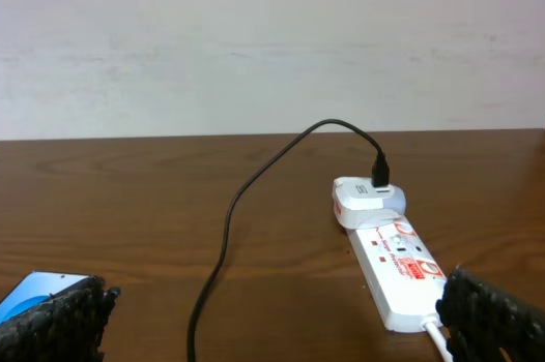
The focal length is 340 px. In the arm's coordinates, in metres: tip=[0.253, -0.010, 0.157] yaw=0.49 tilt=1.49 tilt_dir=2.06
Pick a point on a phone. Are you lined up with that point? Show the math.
Phone: at (44, 284)
Spot straight below the gripper: below the image
Gap right in the image ≈ -0.209 m
Gap up in the image ≈ 0.157 m
Image right, in the arm's axes = (cos(yaw), sin(yaw)) = (cos(0.49), sin(0.49)) = (0.882, 0.471)
Image up, in the arm's axes = (-sin(yaw), cos(yaw)) = (-0.471, 0.882)
Move = gap right × image right + gap up × image up = -0.209 × (0.882, 0.471) + 0.157 × (-0.471, 0.882) = (-0.258, 0.040) m
New position = tip + move = (0.253, -0.010) + (-0.258, 0.040) = (-0.005, 0.030) m
Length of the move = √((-0.258)² + 0.040²) = 0.261 m
Lined up (within 0.02 m)? 0.261 ≥ 0.02, so no
